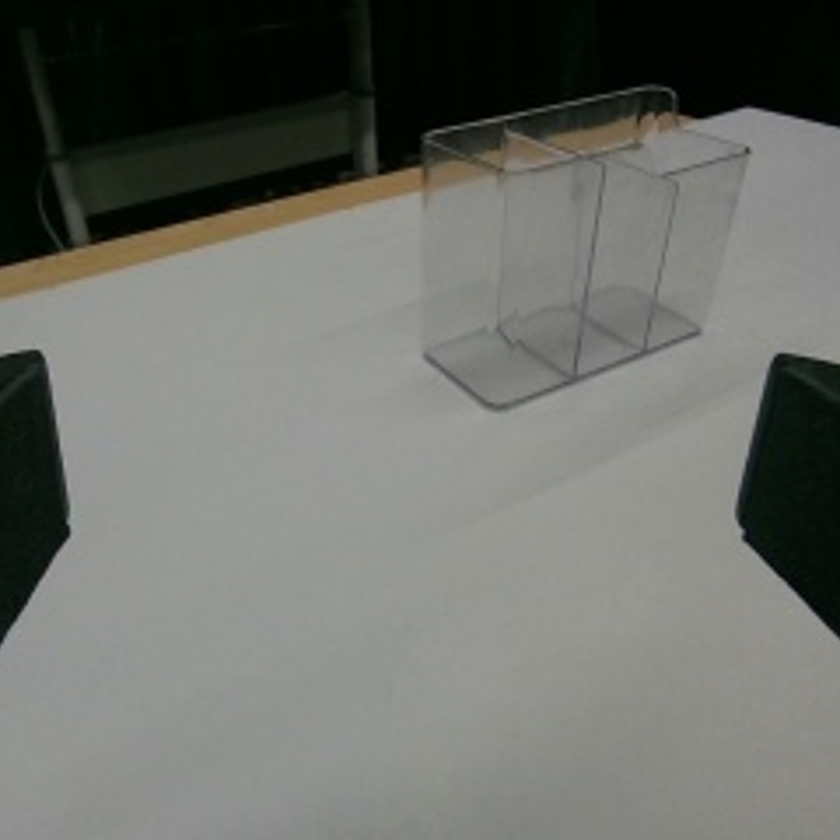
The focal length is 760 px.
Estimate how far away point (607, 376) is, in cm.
34.0
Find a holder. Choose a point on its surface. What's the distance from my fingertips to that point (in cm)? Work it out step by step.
Where the fingertips would meet: pixel (383, 387), depth ≈ 10.8 cm
Holder: pixel (579, 194), depth ≈ 28.0 cm
Ahead = object depth − fingertip depth = 28.0 − 10.8 = 17.2 cm
Right of the fingertips ≈ 8.0 cm
Down from the fingertips ≈ -7.9 cm
Distance = √(ahead² + right² + down²) = √(17.2² + 8.0² + (-7.9)²) = 20.5 cm
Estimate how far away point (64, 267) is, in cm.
51.6
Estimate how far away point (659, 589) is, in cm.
23.9
